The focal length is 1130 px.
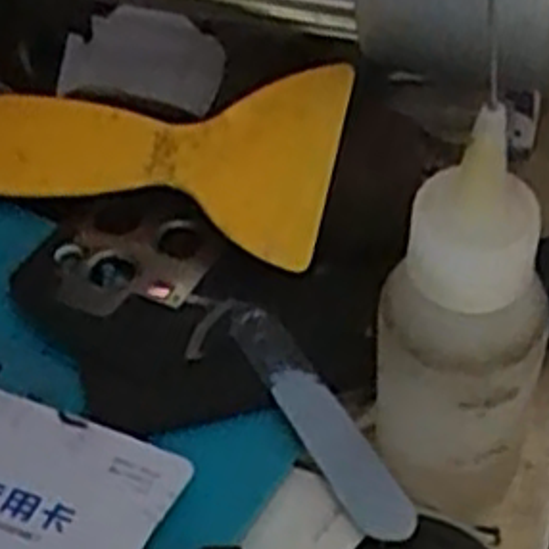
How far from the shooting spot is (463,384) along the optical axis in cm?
22.5

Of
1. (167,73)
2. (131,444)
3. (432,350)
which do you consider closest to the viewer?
(432,350)

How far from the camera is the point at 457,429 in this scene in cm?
23.7

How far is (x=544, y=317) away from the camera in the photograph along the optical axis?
22.3 cm

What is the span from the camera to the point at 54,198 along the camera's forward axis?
0.32 m

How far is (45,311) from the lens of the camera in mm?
293

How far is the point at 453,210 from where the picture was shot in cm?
20.2

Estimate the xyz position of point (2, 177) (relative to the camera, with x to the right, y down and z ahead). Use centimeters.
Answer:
(-7.5, -2.6, 32.1)

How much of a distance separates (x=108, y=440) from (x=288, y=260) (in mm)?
61

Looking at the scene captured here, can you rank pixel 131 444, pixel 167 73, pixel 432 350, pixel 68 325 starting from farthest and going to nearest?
pixel 167 73
pixel 68 325
pixel 131 444
pixel 432 350

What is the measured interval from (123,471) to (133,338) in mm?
39

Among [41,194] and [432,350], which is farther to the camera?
[41,194]

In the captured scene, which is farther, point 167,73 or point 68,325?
point 167,73

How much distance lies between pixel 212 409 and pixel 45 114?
10.4cm

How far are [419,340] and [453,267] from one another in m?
0.02

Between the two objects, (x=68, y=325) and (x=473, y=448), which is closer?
(x=473, y=448)

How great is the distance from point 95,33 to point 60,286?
96 mm

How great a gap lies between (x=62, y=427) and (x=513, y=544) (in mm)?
111

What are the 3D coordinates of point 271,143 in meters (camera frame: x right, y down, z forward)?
(-0.001, -0.033, 0.294)

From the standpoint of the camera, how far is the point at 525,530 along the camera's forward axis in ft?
0.87

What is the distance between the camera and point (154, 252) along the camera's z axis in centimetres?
30.6

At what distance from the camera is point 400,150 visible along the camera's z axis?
30.0cm

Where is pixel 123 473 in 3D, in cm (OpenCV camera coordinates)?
(-3.4, 4.5, 25.7)
